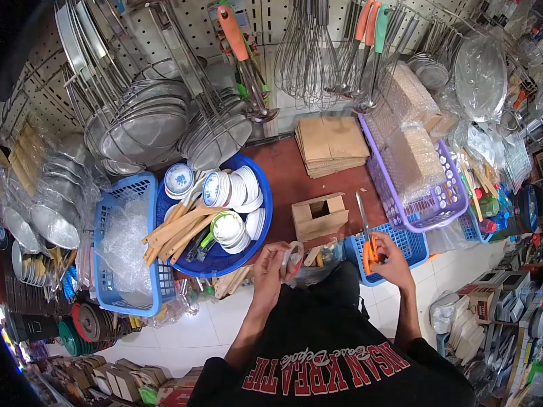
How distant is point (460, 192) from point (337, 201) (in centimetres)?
48.2

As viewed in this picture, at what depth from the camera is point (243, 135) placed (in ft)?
1.332

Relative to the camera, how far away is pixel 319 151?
59.9 cm

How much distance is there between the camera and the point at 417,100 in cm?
34.4

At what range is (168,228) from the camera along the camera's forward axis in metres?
0.469

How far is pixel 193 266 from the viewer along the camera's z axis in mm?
528

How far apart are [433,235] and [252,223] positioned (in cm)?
107.6

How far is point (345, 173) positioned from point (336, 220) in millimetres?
253

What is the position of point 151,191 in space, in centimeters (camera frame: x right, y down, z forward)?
(-34.0, -3.3, 51.6)

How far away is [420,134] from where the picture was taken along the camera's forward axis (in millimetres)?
404

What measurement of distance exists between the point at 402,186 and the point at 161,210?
2.259ft

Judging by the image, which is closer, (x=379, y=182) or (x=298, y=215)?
(x=298, y=215)

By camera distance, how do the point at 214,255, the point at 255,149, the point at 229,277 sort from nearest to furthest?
1. the point at 214,255
2. the point at 255,149
3. the point at 229,277

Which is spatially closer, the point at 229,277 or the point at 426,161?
the point at 426,161

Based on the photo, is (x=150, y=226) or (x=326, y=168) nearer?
(x=150, y=226)

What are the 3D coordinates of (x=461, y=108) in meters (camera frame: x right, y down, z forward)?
(0.521, -0.275, 0.354)

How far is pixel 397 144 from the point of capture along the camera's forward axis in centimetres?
46.0

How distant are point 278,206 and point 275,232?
0.306 ft

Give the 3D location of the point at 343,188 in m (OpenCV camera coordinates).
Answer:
(0.234, -0.049, 0.654)

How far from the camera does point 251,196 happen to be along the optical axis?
1.723ft

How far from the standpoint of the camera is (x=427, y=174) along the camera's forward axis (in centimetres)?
37.9

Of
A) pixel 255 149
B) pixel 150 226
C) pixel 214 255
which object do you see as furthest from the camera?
pixel 255 149

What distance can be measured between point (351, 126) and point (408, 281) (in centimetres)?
50.0
